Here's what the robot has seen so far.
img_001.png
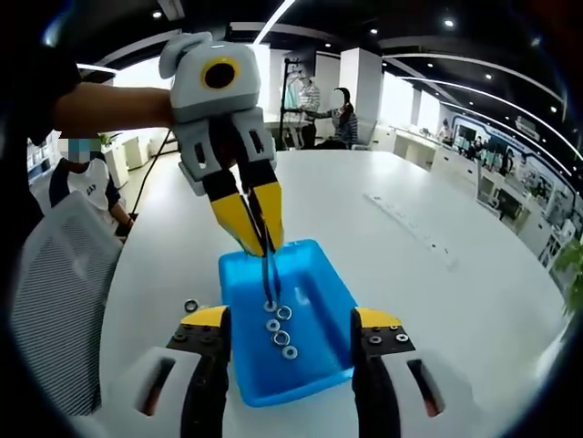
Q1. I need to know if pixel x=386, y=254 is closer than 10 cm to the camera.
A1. No

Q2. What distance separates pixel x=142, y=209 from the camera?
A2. Around 37.7 cm

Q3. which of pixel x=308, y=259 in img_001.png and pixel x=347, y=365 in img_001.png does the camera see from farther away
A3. Pixel x=308, y=259 in img_001.png

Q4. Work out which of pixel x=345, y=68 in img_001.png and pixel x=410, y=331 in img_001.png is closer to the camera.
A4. Pixel x=410, y=331 in img_001.png

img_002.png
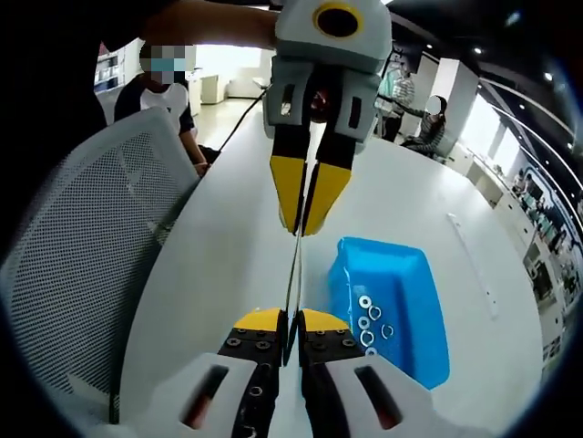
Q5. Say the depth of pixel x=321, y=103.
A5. Around 13.9 cm

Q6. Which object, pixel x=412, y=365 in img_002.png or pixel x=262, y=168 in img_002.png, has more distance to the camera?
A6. Pixel x=262, y=168 in img_002.png

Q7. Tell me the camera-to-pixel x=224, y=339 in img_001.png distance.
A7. Around 7.3 cm

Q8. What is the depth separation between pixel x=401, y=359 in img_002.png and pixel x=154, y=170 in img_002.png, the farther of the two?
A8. Around 6.9 cm

